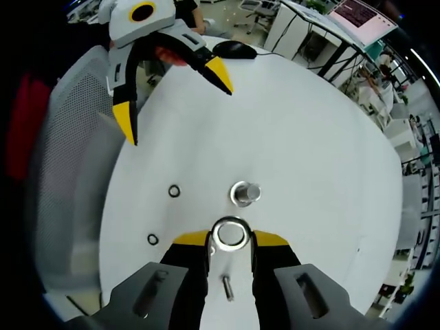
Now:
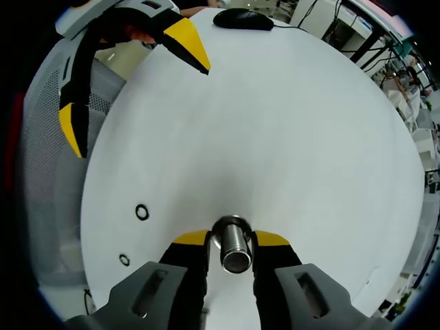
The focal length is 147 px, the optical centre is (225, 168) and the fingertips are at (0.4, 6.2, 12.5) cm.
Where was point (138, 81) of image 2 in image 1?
[162, 94]
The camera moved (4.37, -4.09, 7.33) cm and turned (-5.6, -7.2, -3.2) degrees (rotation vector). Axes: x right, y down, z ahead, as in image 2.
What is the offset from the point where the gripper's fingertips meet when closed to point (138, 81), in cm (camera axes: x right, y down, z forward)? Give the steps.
Match in image 1: (162, 94)
Lens distortion: too large to triangulate
Depth ≈ 15.5 cm
Right of the camera ≈ -12.4 cm
Down from the camera ≈ -12.4 cm
Offset = (right, down, depth) - fingertips = (-12.4, -12.4, 15.5) - (0.4, 6.2, 12.5) = (-12.8, -18.6, 3.0) cm
Between the fingers? no
